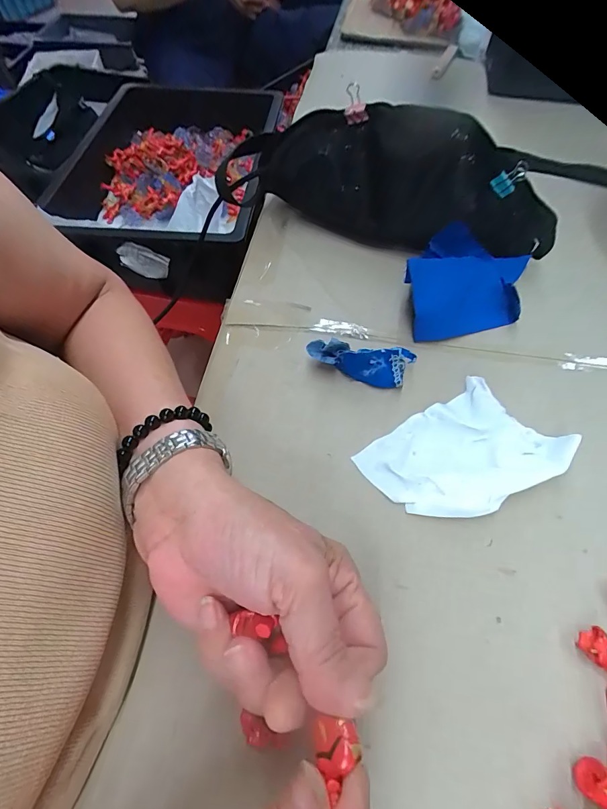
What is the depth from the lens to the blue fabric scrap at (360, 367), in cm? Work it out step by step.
Edges: (306, 348), (413, 362)
Actual size across the view ≈ 8.5 cm
Apparent size = √((413 - 306)² + (362 - 348)²) = 108 px
Focal length ≈ 380 px
Distance from the camera = focal length × actual size / apparent size = 380 × 8.5 / 108 = 29.9 cm
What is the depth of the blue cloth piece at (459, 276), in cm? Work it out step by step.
Edges: (406, 265), (527, 265)
Actual size across the view ≈ 10.6 cm
Apparent size = 527 - 406 = 121 px
Distance from the camera = focal length × actual size / apparent size = 380 × 10.6 / 121 = 33.3 cm
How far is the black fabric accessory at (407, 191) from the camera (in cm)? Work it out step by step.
Edges: (216, 188), (554, 212)
Actual size across the view ≈ 32.5 cm
Apparent size = √((554 - 216)² + (212 - 188)²) = 339 px
Distance from the camera = focal length × actual size / apparent size = 380 × 32.5 / 339 = 36.4 cm
